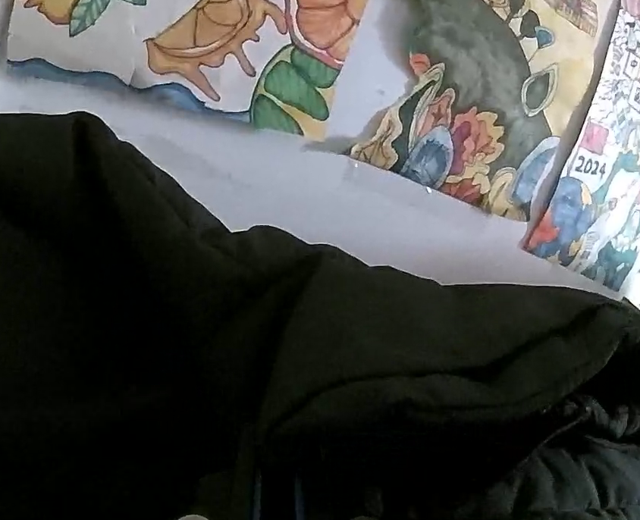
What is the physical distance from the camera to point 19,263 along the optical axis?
15.4 cm

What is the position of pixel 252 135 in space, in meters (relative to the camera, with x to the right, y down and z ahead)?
(-0.054, -0.105, 0.377)

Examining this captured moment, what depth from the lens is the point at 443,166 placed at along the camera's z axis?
1.480 feet

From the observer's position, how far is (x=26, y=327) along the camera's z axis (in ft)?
0.477

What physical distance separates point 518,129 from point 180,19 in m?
0.349

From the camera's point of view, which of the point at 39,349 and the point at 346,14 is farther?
the point at 346,14

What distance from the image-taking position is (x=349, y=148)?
0.412 meters

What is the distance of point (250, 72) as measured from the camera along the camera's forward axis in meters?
0.346

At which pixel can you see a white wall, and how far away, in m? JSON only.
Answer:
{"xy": [192, 167], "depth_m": 0.372}

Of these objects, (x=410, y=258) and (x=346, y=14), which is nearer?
(x=346, y=14)

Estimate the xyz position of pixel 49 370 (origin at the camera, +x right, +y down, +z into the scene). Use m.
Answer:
(-0.098, 0.038, 0.144)

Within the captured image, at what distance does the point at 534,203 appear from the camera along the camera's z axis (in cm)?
50.6

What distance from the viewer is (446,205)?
1.545 feet

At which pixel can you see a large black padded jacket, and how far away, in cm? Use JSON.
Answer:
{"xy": [58, 333], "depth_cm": 15.2}

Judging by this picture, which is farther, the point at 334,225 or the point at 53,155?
the point at 334,225

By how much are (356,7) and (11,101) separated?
0.288 m

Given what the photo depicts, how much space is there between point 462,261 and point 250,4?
34.4cm

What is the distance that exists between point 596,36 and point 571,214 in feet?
0.752

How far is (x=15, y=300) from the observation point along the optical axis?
0.147 meters
